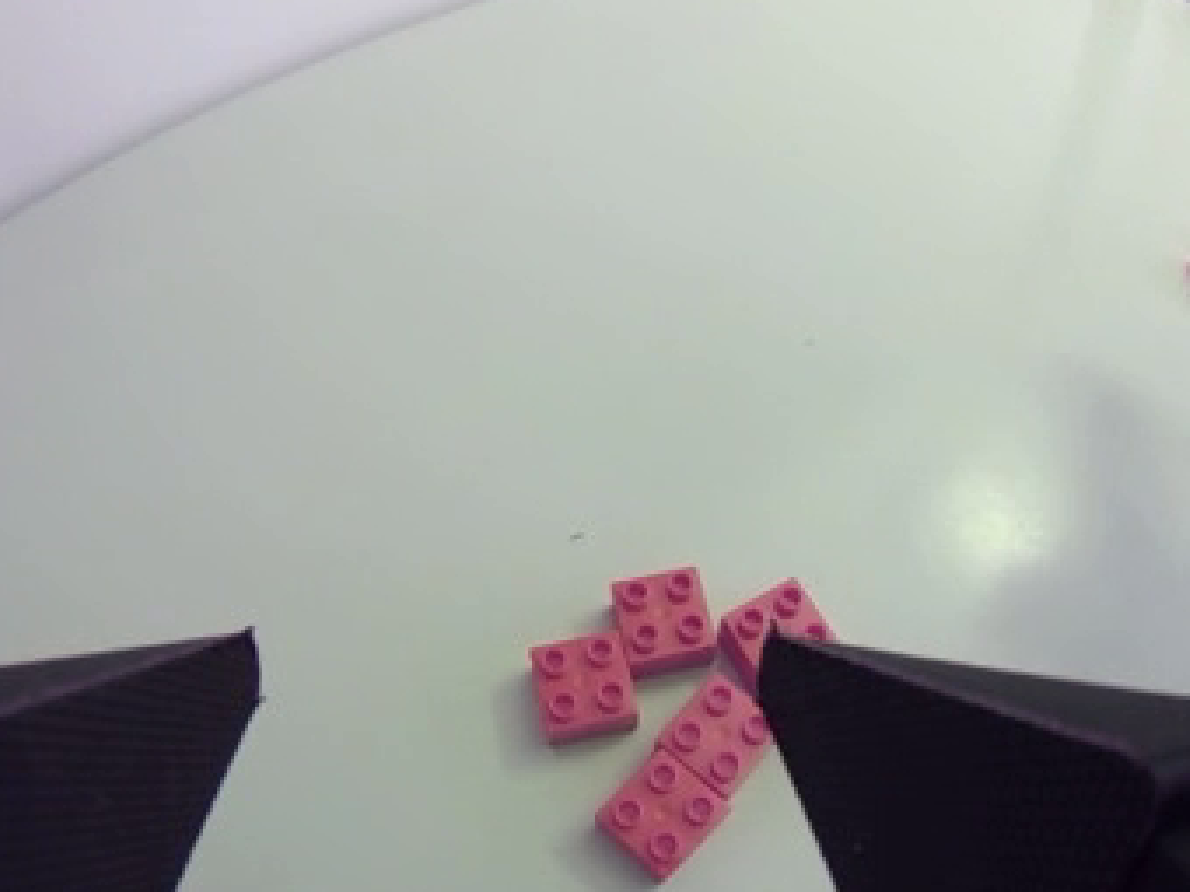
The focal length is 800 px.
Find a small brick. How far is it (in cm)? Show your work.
Pixel: (659, 606)
Opposite edges: (654, 576), (674, 668)
Apparent size = sqrt((674 - 654)**2 + (668 - 576)**2) = 94 px
Actual size ~ 3.3 cm
Depth = focal length * actual size / apparent size = 800 * 3.3 / 94 = 28.1 cm
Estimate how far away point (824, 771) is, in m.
0.090
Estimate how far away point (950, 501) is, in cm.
29.1
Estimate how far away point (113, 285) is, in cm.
45.6
